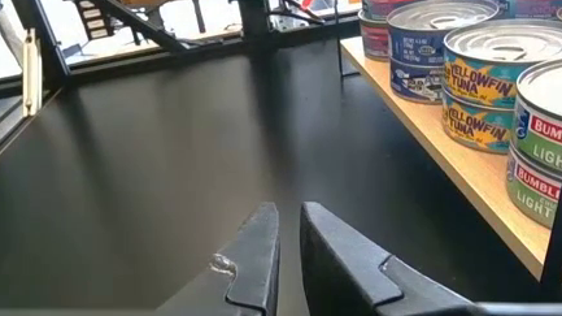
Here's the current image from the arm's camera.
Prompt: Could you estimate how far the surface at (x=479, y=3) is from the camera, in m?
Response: Somewhere near 0.364 m.

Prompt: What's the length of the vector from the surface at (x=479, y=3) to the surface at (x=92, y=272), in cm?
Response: Looks like 38.3 cm.

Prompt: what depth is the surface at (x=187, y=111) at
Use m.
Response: Around 0.543 m.

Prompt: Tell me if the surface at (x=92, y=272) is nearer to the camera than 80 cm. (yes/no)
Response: Yes.

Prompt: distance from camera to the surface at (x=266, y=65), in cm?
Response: Roughly 64.1 cm.

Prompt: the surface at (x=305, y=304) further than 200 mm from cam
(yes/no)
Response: Yes.

